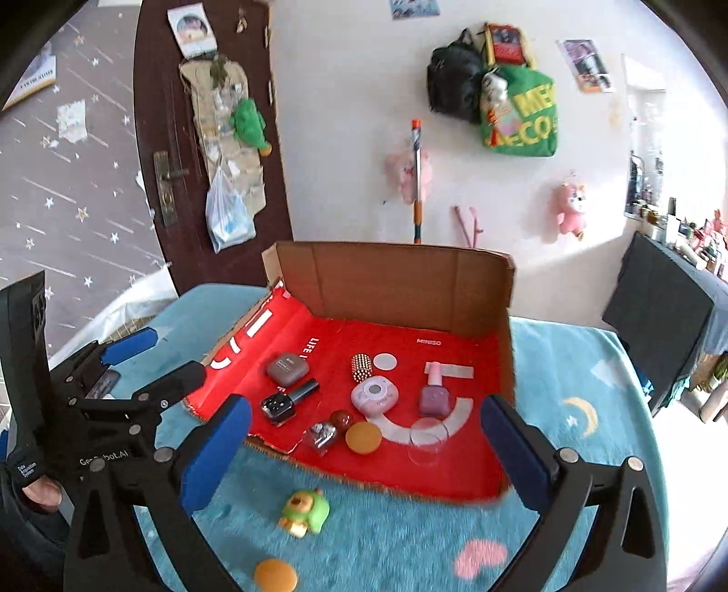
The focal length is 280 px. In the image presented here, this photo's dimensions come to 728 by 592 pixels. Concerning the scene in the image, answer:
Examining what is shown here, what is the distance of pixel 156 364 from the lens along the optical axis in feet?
1.316

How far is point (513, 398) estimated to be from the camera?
21.9 cm

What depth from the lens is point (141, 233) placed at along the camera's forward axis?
0.581 meters

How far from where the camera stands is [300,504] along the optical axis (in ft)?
0.640

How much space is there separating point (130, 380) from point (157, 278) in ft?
1.388

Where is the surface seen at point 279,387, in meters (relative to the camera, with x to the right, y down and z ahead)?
(-0.113, 0.094, 0.349)

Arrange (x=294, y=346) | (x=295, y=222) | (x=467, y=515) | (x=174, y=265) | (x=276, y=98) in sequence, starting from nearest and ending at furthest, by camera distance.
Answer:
(x=467, y=515) → (x=294, y=346) → (x=174, y=265) → (x=276, y=98) → (x=295, y=222)

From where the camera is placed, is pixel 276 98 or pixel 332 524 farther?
pixel 276 98

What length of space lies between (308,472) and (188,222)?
92.5cm

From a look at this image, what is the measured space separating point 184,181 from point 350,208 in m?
0.793

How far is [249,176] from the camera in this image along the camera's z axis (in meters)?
0.997

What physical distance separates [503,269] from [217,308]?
1.785 feet

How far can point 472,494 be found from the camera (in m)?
0.211

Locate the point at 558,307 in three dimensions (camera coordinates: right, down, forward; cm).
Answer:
(101.8, -4.8, 121.1)

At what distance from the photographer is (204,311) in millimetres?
539

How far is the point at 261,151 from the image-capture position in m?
0.997

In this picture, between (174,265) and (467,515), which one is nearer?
(467,515)
